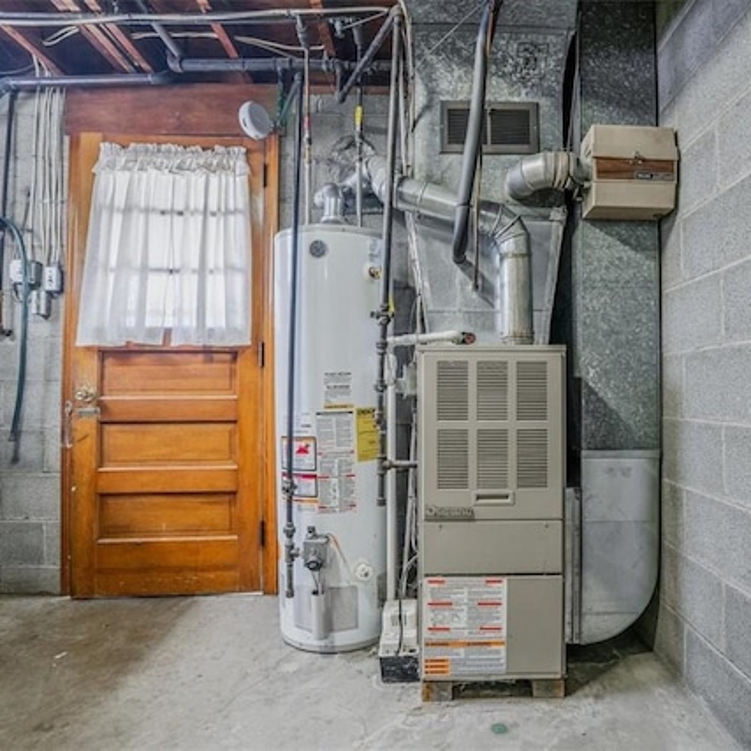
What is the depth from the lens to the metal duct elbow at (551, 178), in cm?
198.4
